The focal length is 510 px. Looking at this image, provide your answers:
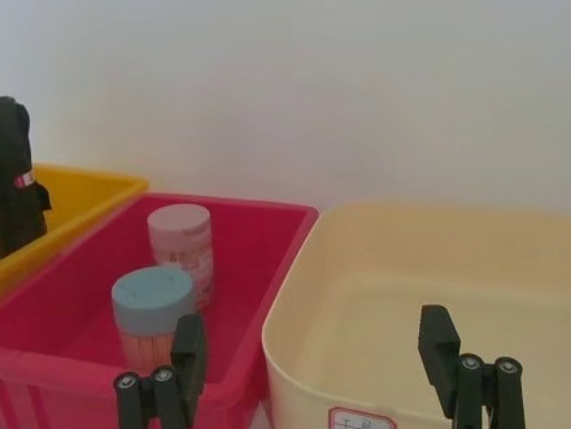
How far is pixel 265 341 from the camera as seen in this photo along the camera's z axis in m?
0.272

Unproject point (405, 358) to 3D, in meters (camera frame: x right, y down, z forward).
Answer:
(0.090, 0.108, 0.381)

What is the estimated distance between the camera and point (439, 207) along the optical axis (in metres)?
0.439

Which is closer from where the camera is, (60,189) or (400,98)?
(400,98)

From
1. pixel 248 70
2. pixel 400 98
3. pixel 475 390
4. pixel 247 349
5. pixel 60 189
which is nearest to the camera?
pixel 475 390

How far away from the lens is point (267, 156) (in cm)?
53.5

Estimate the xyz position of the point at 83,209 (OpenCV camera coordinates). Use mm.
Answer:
(-216, -5, 550)

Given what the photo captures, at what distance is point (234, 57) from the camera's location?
50.3 cm

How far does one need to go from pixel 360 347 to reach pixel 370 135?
0.205 metres

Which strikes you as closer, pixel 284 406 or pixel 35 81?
pixel 284 406

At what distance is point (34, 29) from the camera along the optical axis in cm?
56.7

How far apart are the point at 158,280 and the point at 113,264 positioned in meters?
0.137

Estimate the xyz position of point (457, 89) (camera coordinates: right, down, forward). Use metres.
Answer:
(0.151, -0.110, 0.446)

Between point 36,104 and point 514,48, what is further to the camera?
point 36,104

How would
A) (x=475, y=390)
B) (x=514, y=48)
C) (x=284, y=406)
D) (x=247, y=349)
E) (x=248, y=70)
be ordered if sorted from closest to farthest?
(x=475, y=390)
(x=284, y=406)
(x=247, y=349)
(x=514, y=48)
(x=248, y=70)

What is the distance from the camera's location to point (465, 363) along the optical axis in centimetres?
14.7

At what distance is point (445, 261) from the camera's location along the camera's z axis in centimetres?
45.2

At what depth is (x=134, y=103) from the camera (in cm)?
56.3

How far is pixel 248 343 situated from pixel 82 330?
0.182 m

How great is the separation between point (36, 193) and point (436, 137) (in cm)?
37.1

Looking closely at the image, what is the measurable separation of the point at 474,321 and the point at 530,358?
5.2 centimetres

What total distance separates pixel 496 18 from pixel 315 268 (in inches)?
9.90

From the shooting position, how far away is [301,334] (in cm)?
37.7
